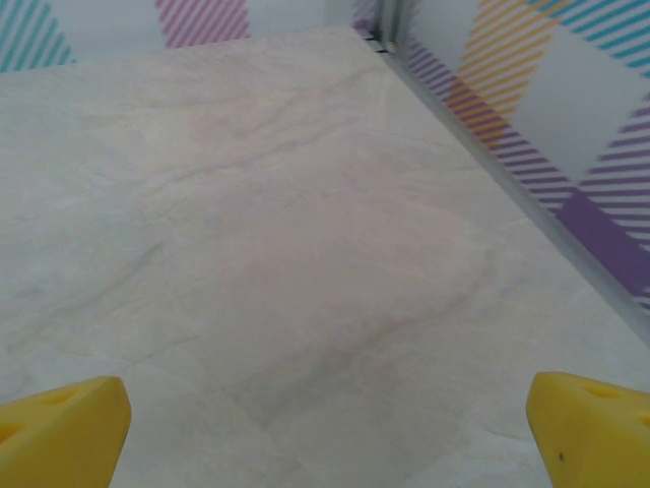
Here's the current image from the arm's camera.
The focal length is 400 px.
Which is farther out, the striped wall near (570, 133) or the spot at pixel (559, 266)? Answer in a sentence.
Checking the striped wall near (570, 133) against the spot at pixel (559, 266), the farther from the camera turns out to be the striped wall near (570, 133).
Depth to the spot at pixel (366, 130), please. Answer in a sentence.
The distance between the lens and the spot at pixel (366, 130) is 326 millimetres.
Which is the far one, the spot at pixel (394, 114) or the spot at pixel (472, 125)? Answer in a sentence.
In terms of distance to the camera, between the spot at pixel (394, 114) and the spot at pixel (472, 125) the larger belongs to the spot at pixel (472, 125).
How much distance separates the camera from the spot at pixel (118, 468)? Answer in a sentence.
By my estimate, the spot at pixel (118, 468) is 173 millimetres from the camera.
